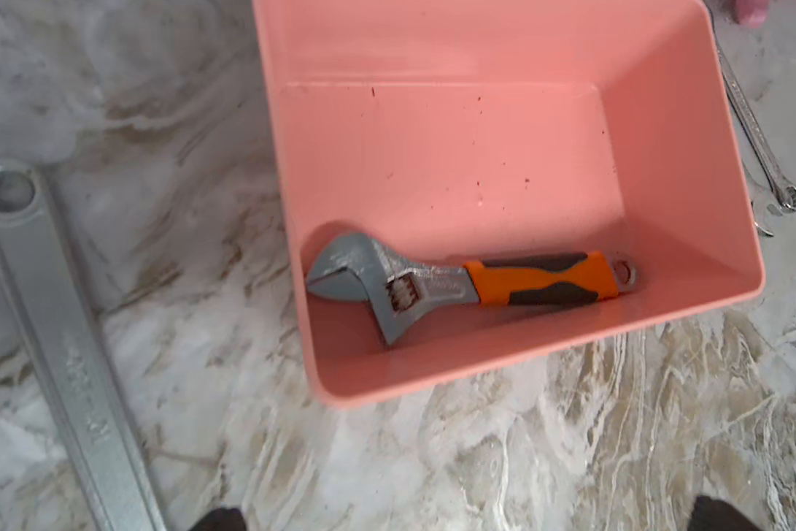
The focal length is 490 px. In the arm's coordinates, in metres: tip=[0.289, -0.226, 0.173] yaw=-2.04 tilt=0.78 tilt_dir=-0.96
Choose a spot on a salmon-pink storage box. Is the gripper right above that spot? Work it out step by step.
Salmon-pink storage box: pixel (500, 115)
Going straight down, the gripper lands at: (330, 426)
Error right in the picture ≈ 0.091 m
Error up in the picture ≈ 0.164 m
Picture right, in the arm's axes = (cos(yaw), sin(yaw)) = (cos(-2.04), sin(-2.04)) = (-0.452, -0.892)
Picture up, in the arm's axes = (-sin(yaw), cos(yaw)) = (0.892, -0.452)
Move = error right × picture right + error up × picture up = 0.091 × (-0.452, -0.892) + 0.164 × (0.892, -0.452) = (0.105, -0.155) m
Target = tip + move = (0.289, -0.226) + (0.105, -0.155) = (0.394, -0.381) m
Length of the move = √(0.105² + (-0.155)²) = 0.187 m
Lined up (within 0.02 m)? 0.187 ≥ 0.02, so no
